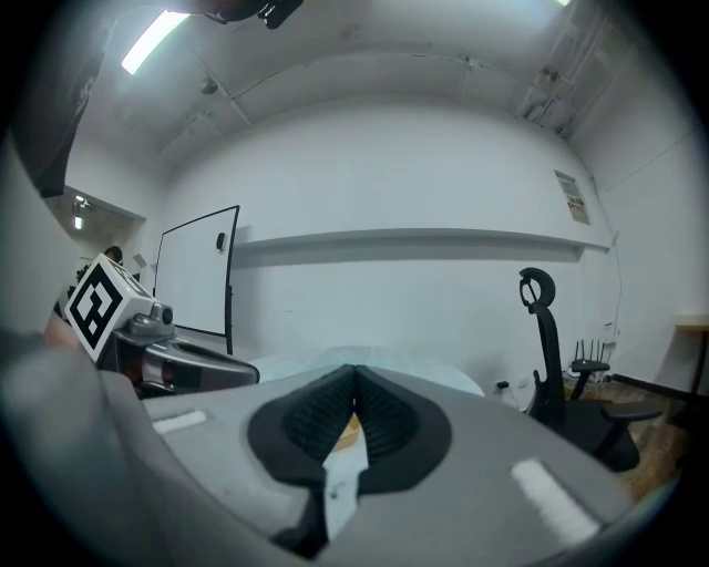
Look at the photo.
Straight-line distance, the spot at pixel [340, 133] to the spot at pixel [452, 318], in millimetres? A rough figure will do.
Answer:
around 1706 mm
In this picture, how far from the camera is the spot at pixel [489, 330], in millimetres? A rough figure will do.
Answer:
around 970 mm
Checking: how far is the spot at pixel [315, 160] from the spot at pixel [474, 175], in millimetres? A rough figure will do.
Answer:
around 1225 mm
